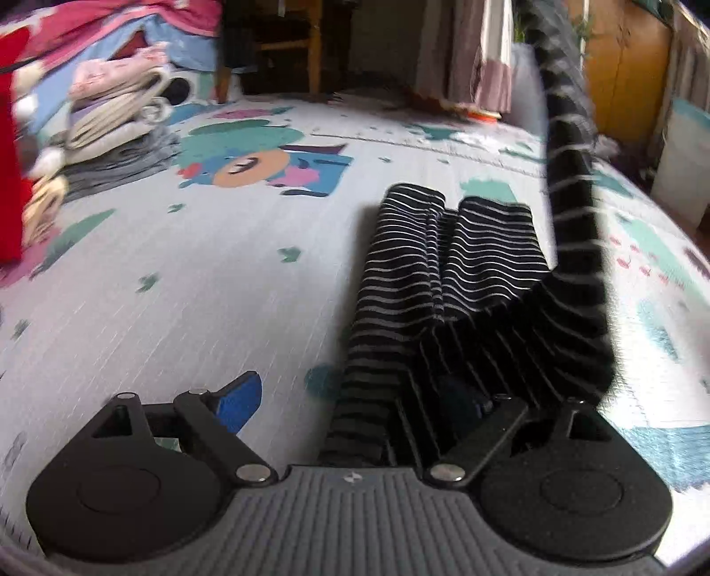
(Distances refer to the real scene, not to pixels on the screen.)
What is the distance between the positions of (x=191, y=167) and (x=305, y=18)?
893 millimetres

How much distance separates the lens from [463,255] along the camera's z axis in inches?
11.03

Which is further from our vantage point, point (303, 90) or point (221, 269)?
point (303, 90)

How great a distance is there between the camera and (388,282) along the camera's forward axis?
0.820 ft

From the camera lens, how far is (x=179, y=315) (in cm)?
24.5

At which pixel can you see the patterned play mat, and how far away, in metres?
(177, 310), 0.248 metres

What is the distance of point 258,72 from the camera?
115.1 cm

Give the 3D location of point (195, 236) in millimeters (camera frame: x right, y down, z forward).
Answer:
(-164, -68, 322)

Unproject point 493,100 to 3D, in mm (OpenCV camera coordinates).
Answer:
(420, -584, 774)

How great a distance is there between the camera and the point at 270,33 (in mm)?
941

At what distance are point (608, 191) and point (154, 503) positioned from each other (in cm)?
93.5

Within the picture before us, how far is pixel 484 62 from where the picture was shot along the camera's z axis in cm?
65.4

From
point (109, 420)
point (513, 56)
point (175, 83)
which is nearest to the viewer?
point (109, 420)

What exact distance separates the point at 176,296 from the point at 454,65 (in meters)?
0.856

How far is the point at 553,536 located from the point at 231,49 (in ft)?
4.647

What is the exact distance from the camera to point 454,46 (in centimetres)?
66.2

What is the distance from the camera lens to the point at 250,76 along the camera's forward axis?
1.153 metres

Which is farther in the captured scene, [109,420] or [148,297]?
[148,297]
